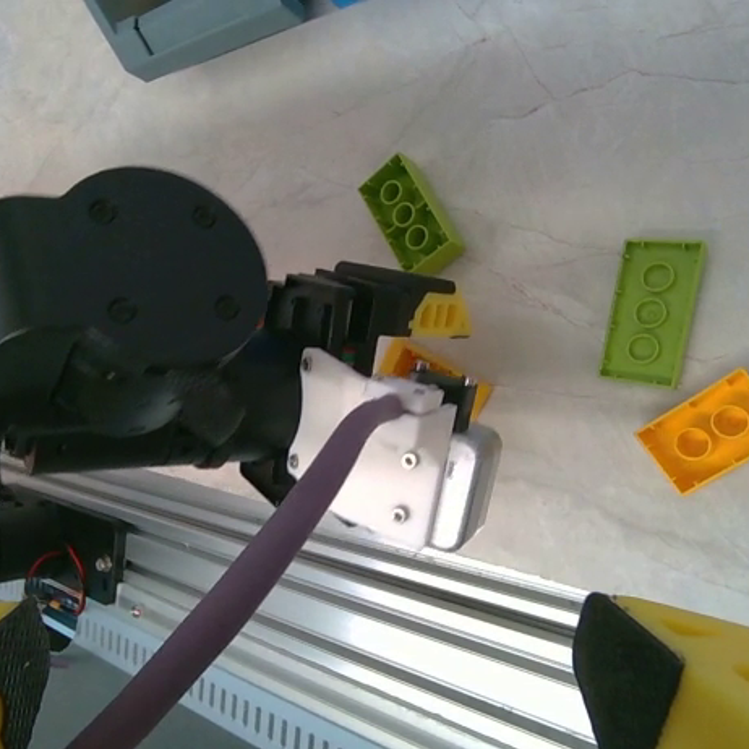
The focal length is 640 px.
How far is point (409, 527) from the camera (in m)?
0.215
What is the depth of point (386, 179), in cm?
35.8
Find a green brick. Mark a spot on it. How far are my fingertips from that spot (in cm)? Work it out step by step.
Where the fingertips would meet: at (309, 631), depth ~ 9.3 cm
Green brick: at (660, 271), depth ~ 27.9 cm
Forward = object depth - fingertip depth = 27.9 - 9.3 = 18.6 cm
Right of the fingertips ~ 15.8 cm
Down from the fingertips ~ -8.8 cm
Total distance = sqrt(forward**2 + right**2 + down**2) = sqrt(18.6**2 + 15.8**2 + (-8.8)**2) = 25.9 cm
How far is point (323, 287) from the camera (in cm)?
24.8
